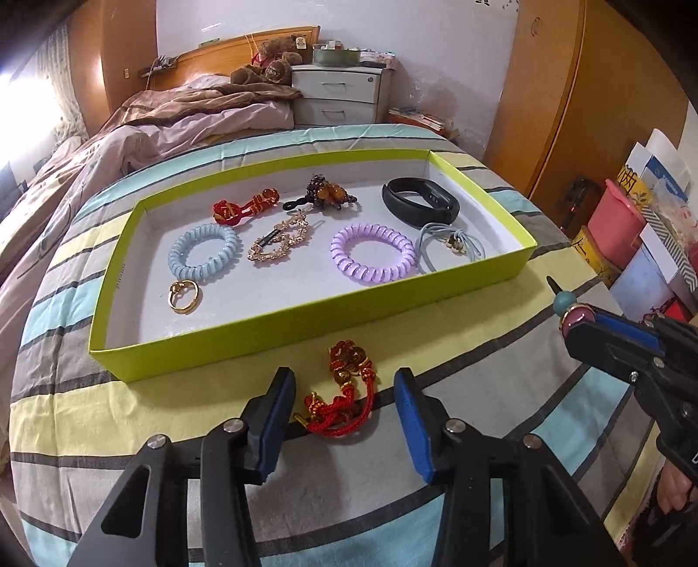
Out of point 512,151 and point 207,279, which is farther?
point 512,151

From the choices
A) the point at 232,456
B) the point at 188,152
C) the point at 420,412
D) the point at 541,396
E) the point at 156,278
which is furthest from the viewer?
the point at 188,152

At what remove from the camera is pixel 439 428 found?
7.7 centimetres

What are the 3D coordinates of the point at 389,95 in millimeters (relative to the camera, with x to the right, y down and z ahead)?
(231, -1126, 1103)

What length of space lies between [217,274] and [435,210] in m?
0.158

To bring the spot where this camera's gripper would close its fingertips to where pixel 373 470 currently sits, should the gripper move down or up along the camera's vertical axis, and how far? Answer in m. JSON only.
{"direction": "down", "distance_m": 0.037}

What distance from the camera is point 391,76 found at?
1031mm

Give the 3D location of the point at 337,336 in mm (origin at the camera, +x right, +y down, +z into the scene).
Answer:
(-4, 16, 137)

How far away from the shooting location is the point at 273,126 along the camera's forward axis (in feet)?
2.893

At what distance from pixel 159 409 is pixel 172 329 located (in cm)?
4.8

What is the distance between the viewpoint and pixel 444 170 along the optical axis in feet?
0.723

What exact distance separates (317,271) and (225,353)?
0.073 meters

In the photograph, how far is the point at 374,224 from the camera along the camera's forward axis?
0.588 feet

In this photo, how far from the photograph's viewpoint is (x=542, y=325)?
0.150 m

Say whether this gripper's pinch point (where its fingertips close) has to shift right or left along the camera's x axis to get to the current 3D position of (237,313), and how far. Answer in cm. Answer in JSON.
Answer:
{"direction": "left", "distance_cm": 6.0}

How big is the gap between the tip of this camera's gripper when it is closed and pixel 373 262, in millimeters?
75

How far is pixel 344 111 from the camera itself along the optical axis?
3.122 ft

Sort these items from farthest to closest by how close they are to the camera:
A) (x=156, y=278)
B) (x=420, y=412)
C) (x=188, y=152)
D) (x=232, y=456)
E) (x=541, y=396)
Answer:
(x=188, y=152)
(x=156, y=278)
(x=541, y=396)
(x=420, y=412)
(x=232, y=456)

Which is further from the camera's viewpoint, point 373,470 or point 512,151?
point 512,151

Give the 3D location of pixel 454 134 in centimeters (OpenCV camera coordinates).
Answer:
(60.5, -95.6, 118.5)

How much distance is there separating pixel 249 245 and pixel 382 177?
5.69 inches

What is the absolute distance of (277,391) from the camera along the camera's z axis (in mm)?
96

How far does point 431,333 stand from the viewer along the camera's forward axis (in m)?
0.142

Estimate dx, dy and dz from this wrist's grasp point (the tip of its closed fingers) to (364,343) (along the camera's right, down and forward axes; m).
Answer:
(0.010, -0.015, 0.006)

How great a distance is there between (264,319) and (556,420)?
168 millimetres

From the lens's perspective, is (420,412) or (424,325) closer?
(420,412)

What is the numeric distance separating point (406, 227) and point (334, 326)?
0.351 feet
